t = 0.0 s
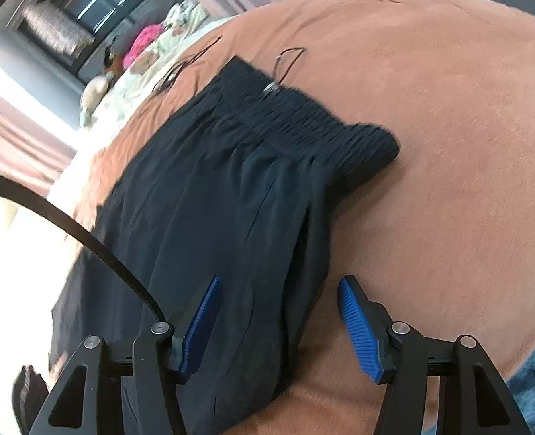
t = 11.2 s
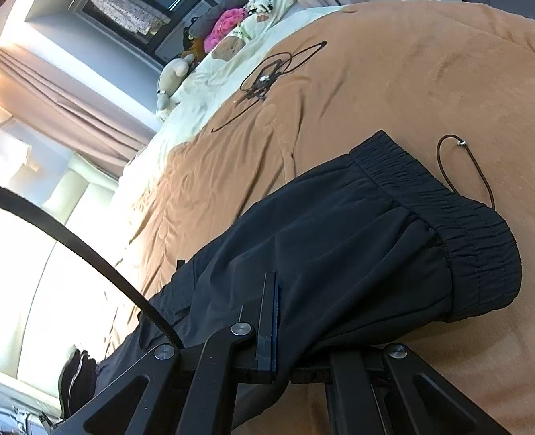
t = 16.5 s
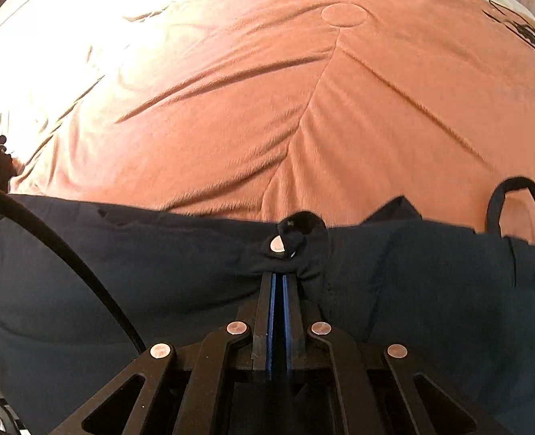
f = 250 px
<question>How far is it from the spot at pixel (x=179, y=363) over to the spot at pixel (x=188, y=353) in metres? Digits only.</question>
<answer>0.006</answer>
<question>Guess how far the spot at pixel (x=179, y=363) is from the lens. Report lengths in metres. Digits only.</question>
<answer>0.076</answer>
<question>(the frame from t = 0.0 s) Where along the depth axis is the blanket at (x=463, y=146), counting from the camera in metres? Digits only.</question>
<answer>0.089</answer>
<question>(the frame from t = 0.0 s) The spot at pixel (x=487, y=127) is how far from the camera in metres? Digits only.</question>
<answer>0.082</answer>
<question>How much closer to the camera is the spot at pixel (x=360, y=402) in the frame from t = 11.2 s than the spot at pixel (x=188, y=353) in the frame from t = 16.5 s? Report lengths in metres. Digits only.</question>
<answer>0.034</answer>
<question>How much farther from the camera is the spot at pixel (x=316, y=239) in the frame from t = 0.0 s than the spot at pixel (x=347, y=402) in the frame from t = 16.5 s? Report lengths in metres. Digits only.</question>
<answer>0.055</answer>
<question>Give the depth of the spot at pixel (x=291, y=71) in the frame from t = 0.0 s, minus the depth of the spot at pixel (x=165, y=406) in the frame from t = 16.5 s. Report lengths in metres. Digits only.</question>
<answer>0.141</answer>
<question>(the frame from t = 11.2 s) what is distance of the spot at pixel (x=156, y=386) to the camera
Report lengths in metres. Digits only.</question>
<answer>0.052</answer>
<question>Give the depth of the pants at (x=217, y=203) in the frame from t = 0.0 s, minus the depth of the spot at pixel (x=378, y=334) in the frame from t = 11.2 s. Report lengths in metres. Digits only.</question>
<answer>0.083</answer>
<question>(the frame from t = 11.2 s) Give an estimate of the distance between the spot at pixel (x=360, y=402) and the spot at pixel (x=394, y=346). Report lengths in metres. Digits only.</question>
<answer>0.028</answer>
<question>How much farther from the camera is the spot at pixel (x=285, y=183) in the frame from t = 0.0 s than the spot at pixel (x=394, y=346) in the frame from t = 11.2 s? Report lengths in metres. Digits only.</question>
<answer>0.060</answer>
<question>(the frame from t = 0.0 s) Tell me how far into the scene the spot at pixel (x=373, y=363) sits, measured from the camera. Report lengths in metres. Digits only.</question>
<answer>0.060</answer>
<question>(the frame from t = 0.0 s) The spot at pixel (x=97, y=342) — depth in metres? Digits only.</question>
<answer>0.061</answer>
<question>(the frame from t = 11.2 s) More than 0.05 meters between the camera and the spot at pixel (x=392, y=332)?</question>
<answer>yes</answer>
